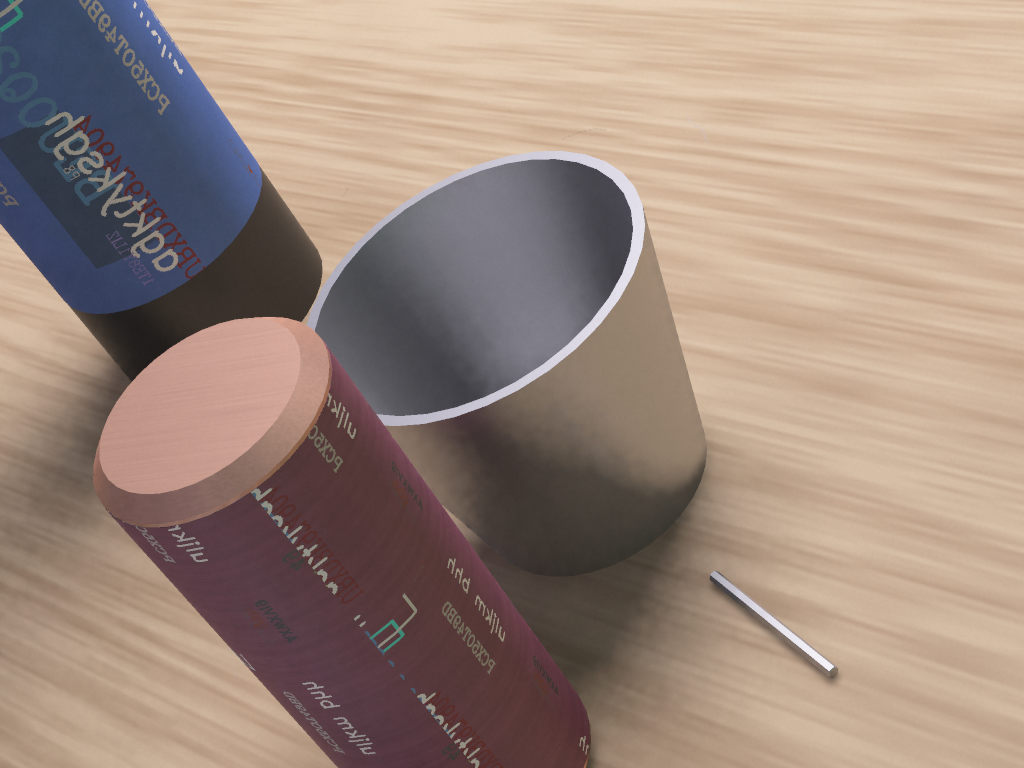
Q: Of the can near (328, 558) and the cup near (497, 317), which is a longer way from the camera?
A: The cup.
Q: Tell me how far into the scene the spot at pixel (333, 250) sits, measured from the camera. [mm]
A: ~633 mm.
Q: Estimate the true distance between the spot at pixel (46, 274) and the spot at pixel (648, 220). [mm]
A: ~187 mm.
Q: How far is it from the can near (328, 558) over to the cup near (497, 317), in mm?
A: ~156 mm.
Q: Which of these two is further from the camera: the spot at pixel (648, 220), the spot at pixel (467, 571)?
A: The spot at pixel (648, 220).
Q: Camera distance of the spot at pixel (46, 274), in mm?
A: ~590 mm.
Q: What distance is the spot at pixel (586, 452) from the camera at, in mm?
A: ~445 mm.
